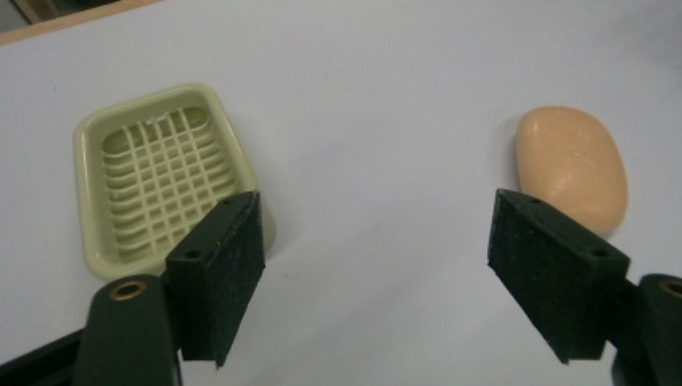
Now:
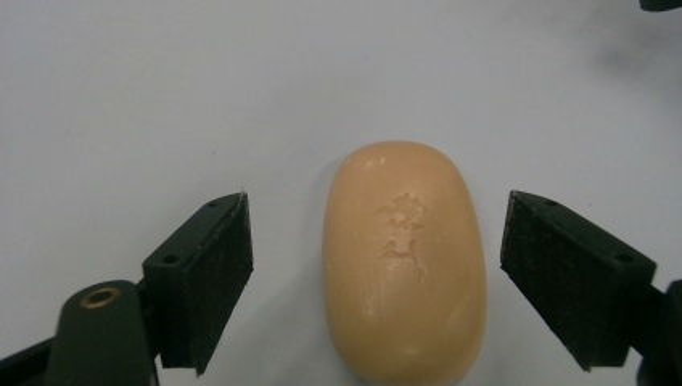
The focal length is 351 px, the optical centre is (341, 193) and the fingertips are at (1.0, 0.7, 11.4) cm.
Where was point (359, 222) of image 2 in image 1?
[548, 139]
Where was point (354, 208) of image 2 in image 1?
[543, 133]
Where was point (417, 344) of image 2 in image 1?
[592, 205]
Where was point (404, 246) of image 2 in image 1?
[580, 154]
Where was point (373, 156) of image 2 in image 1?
[552, 109]
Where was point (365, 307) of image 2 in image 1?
[559, 183]
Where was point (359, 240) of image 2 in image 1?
[549, 147]
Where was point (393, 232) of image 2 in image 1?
[571, 145]
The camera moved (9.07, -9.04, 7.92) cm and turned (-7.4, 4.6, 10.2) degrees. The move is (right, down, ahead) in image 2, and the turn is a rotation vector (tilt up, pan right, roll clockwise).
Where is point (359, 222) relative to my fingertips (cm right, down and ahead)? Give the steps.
Same point in image 1: (548, 139)
Lens distortion: small
Without the rotation = (548, 139) rotated by (7.4, -4.6, -10.2) degrees = (502, 61)
Parallax in y = 61 - 222 = -161 px
Pixels from centre = 61 - 193 = -132 px
Depth = (focal length * move down - pixels from centre * move ahead) / parallax = (351 * (-9.04) - (-132) * 7.92) / (-161) = (-3173.04 - (-1045.44)) / (-161) = -2127.6 / (-161) = 13.2 cm
Right of the camera = (x - centre x) * depth / focal length = (359 - 341) * 13.2 / 351 = 0.7 cm
Down from the camera = (y - centre y) * depth / focal length = (222 - 193) * 13.2 / 351 = 1.1 cm
From the fingertips = (right, down, depth) - fingertips = (0.7, 1.1, 13.2) - (1.0, 0.7, 11.4) = (-0.3, 0.4, 1.8) cm
Between the fingers? no
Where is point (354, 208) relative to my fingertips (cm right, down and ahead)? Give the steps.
Same point in image 1: (543, 133)
Lens distortion: small
Without the rotation = (543, 133) rotated by (7.4, -4.6, -10.2) degrees = (496, 56)
Parallax in y = 56 - 208 = -152 px
Pixels from centre = 56 - 193 = -137 px
Depth = (focal length * move down - pixels from centre * move ahead) / parallax = (351 * (-9.04) - (-137) * 7.92) / (-152) = (-3173.04 - (-1085.04)) / (-152) = -2088 / (-152) = 13.7 cm
Right of the camera = (x - centre x) * depth / focal length = (354 - 341) * 13.7 / 351 = 0.5 cm
Down from the camera = (y - centre y) * depth / focal length = (208 - 193) * 13.7 / 351 = 0.6 cm
From the fingertips = (right, down, depth) - fingertips = (0.5, 0.6, 13.7) - (1.0, 0.7, 11.4) = (-0.5, -0.1, 2.3) cm
Between the fingers? no
